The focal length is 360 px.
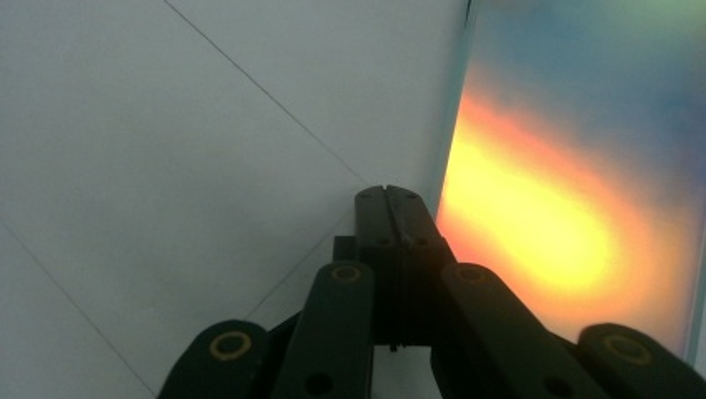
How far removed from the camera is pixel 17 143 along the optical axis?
12.4cm

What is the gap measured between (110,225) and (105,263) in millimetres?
12

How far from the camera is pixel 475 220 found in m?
0.110

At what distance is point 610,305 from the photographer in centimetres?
10.5

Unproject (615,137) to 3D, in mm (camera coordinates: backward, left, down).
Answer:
(-110, -81, -19)

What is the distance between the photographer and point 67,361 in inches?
4.50

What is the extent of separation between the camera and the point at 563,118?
4.40 inches

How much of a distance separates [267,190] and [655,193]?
11.8cm

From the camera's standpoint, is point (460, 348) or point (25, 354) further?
point (25, 354)

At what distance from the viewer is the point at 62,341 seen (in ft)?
0.378

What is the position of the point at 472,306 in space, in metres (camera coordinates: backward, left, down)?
(-0.062, -0.020, 0.018)

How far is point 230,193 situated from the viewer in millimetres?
117

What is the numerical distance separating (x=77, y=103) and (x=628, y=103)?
18.1cm

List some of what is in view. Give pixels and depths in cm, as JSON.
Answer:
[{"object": "phone", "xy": [583, 167], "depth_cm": 11.0}]

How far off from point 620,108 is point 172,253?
0.485ft

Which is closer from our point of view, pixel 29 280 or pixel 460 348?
pixel 460 348

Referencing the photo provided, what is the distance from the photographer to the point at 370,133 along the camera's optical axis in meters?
0.115
